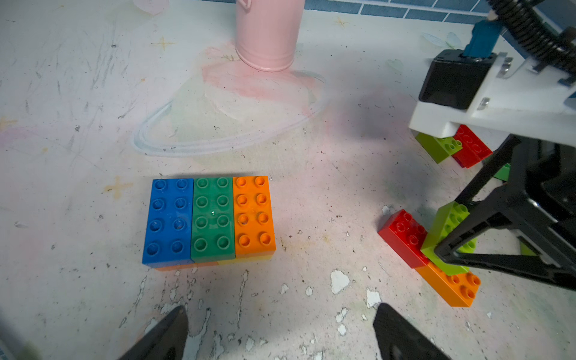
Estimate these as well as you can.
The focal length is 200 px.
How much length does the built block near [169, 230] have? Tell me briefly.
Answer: The actual length of the built block near [169, 230] is close to 6.5 cm.
